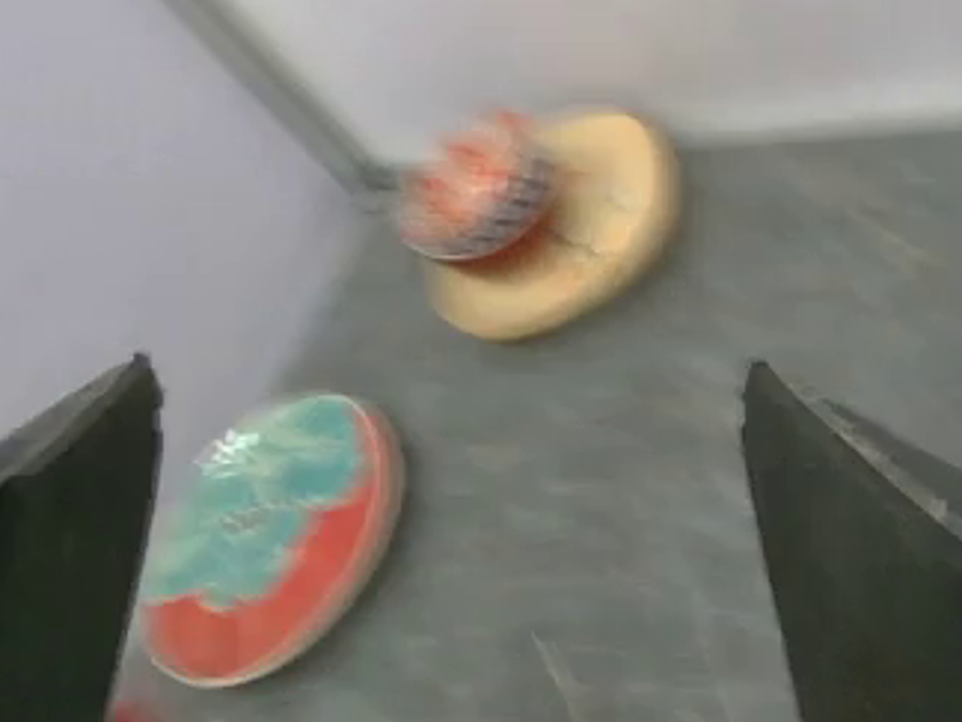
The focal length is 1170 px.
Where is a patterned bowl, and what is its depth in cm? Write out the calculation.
Position in the image: (482, 194)
Endpoints: (404, 242), (545, 148)
Size in pixels = √((545 - 404)² + (242 - 148)²) = 169 px
True size ≈ 11.8 cm
Distance = focal length · true size / size in pixels = 1170 · 11.8 / 169 = 81.7 cm
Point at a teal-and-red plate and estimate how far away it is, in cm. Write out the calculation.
Position in the image: (271, 545)
Endpoints: (181, 678), (357, 402)
Size in pixels = √((357 - 181)² + (678 - 402)²) = 327 px
True size ≈ 21.3 cm
Distance = focal length · true size / size in pixels = 1170 · 21.3 / 327 = 76.2 cm
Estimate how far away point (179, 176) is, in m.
0.98
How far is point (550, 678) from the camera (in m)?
0.62
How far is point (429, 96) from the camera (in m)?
0.98
